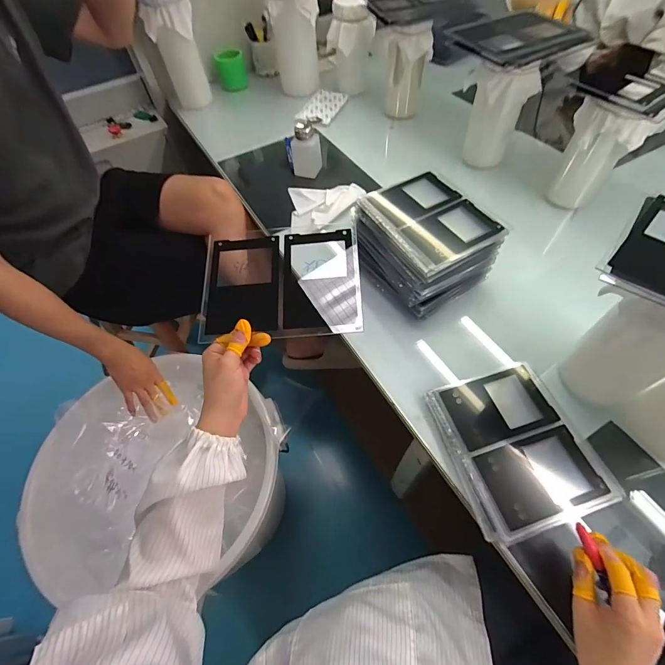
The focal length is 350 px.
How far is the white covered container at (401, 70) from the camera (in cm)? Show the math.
Edges: (398, 26), (408, 118)
True span ≈ 23.2 cm
Apparent span = √((408 − 398)² + (118 − 26)²) = 93 px
Distance = focal length × true span / apparent span = 350 × 23.2 / 93 = 87.3 cm
